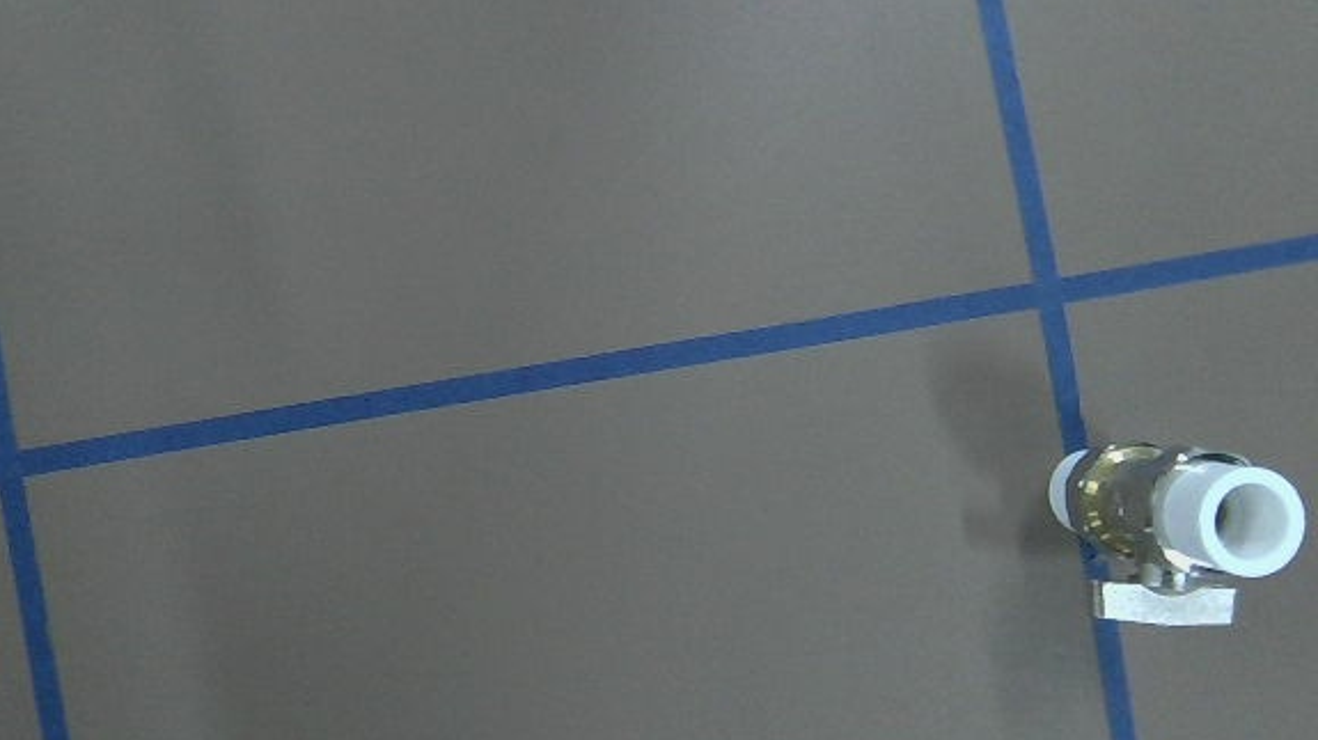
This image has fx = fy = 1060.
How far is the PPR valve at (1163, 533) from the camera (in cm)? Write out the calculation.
Actual size ≈ 7.5 cm
Edges: (1076, 533), (1303, 533)
Size in the image = 1303 - 1076 = 227 px
Distance from the camera = focal length * actual size / size in the image = 1060 * 7.5 / 227 = 35.0 cm
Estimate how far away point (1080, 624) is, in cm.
40.5
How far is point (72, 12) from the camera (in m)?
0.398
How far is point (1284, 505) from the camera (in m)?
0.314
